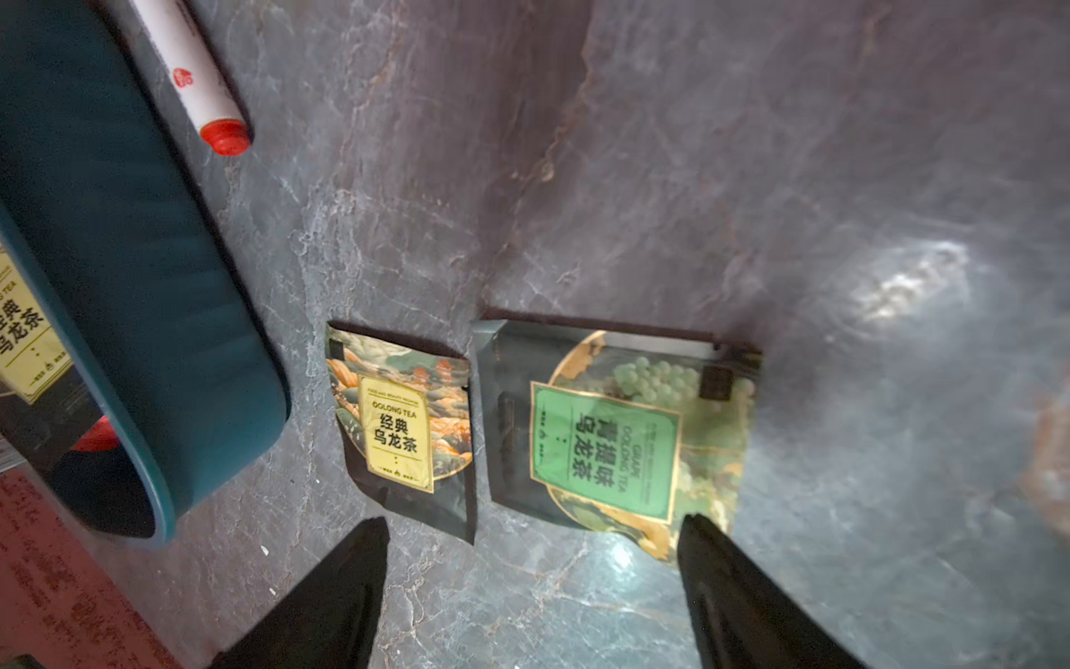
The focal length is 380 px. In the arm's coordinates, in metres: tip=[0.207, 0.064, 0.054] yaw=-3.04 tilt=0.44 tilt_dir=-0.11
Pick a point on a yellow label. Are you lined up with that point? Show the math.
Yellow label: pixel (395, 426)
Going straight down, the gripper lands at: (581, 441)
Offset right in the picture ≈ -0.085 m
Offset up in the picture ≈ -0.018 m (as if seen from straight overhead; perspective puts the point's pixel above the landing spot)
Picture right, in the arm's axes = (cos(yaw), sin(yaw)) = (cos(-3.04), sin(-3.04)) = (-0.995, -0.101)
Picture up, in the arm's axes = (-sin(yaw), cos(yaw)) = (0.101, -0.995)
Move = offset right × picture right + offset up × picture up = -0.085 × (-0.995, -0.101) + (-0.018) × (0.101, -0.995) = (0.083, 0.026) m
New position = tip + move = (0.207, 0.064) + (0.083, 0.026) = (0.290, 0.090) m
Length of the move = √(0.083² + 0.026²) = 0.087 m
Lined up (within 0.02 m)? 0.087 ≥ 0.02, so no
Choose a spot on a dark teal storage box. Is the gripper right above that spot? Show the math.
Dark teal storage box: pixel (106, 235)
Going straight down, the gripper lands at: (581, 441)
Offset right in the picture ≈ -0.177 m
Offset up in the picture ≈ 0.060 m
Picture right, in the arm's axes = (cos(yaw), sin(yaw)) = (cos(-3.04), sin(-3.04)) = (-0.995, -0.101)
Picture up, in the arm's axes = (-sin(yaw), cos(yaw)) = (0.101, -0.995)
Move = offset right × picture right + offset up × picture up = -0.177 × (-0.995, -0.101) + 0.060 × (0.101, -0.995) = (0.182, -0.042) m
New position = tip + move = (0.207, 0.064) + (0.182, -0.042) = (0.389, 0.022) m
Length of the move = √(0.182² + (-0.042)²) = 0.187 m
Lined up (within 0.02 m)? 0.187 ≥ 0.02, so no
